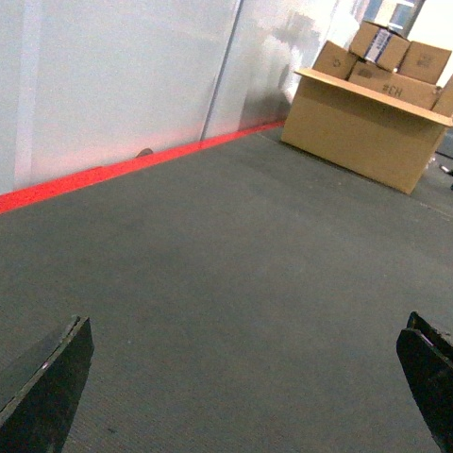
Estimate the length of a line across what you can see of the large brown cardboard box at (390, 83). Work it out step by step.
Physical span ≈ 27.2 cm
Edges: (352, 70), (436, 99)
Span in pixels = √((436 − 352)² + (99 − 70)²) = 89 px
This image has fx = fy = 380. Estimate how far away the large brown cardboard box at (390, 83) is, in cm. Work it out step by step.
Depth = focal length × physical span ÷ span in pixels = 380 × 27.2 ÷ 89 = 116.1 cm
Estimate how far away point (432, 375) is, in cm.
8.7
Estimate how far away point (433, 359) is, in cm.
8.8
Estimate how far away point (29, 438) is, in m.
0.073
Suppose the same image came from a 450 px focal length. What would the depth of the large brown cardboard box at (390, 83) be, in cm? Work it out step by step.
Depth = focal length × physical span ÷ span in pixels = 450 × 27.2 ÷ 89 = 137.5 cm
